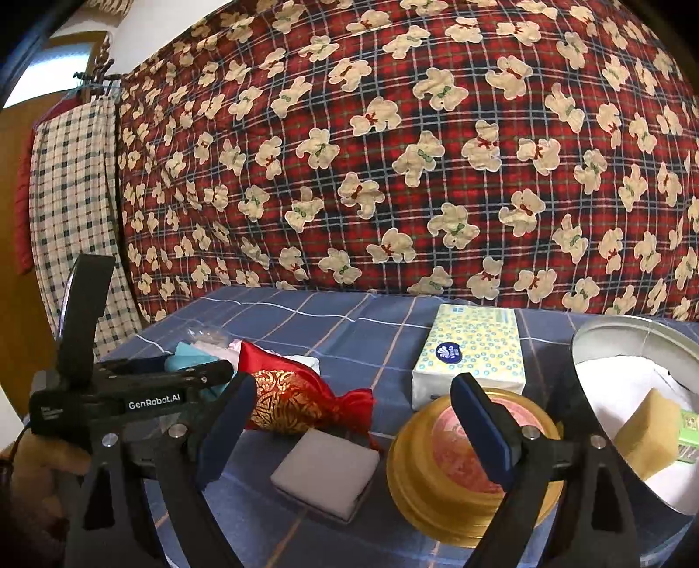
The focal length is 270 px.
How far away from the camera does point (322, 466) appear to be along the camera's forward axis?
0.150 m

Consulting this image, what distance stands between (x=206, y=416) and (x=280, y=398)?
4.53 inches

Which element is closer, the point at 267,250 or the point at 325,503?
the point at 325,503

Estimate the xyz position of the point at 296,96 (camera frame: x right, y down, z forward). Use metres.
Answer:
(-0.092, -0.334, 0.338)

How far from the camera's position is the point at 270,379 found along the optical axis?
18.9 centimetres

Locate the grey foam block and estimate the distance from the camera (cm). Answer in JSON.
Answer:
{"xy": [326, 470], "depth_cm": 14.8}

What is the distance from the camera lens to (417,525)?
10.1cm

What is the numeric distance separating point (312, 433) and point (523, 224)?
38.0cm

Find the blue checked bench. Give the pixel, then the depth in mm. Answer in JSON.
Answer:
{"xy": [332, 323], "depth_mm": 383}

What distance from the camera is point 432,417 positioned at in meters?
0.151

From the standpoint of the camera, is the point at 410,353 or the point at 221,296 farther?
the point at 221,296

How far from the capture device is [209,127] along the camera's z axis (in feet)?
1.352

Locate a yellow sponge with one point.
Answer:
[649,433]

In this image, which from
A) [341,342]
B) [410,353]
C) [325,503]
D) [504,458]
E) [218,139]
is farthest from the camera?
[218,139]

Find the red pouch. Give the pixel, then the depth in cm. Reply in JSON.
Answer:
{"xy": [297, 404], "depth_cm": 18.7}

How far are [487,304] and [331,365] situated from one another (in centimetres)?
28.0

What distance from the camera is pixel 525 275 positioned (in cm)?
36.3

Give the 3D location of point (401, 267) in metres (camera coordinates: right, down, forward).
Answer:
(0.078, -0.054, 0.423)

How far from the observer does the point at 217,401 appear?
85mm

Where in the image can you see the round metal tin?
(612,337)

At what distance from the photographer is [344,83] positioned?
30.9cm

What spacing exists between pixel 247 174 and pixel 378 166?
0.246 m
